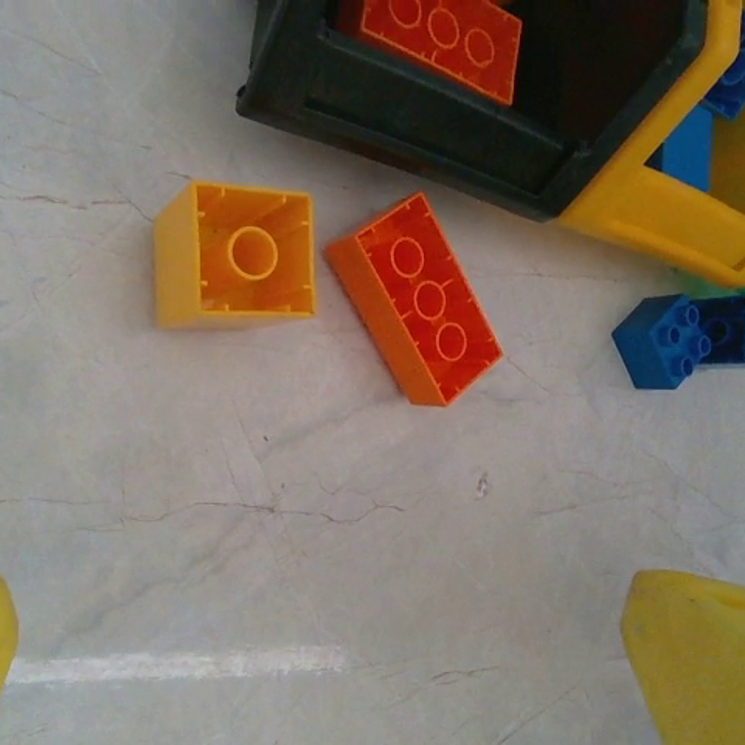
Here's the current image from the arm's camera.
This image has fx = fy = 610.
<question>With x counting up from the image's left edge, would assigning the orange brick at [415, 320]'s x to the upturned yellow brick at [236, 253] by mistake give an x that is too small or too large?</question>
<answer>Too large</answer>
<question>If some code reports x(the upturned yellow brick at [236, 253]) < x(the orange brick at [415, 320]) for this photo, which way across the image, left or right, does its x-axis run?</question>
<answer>Right</answer>
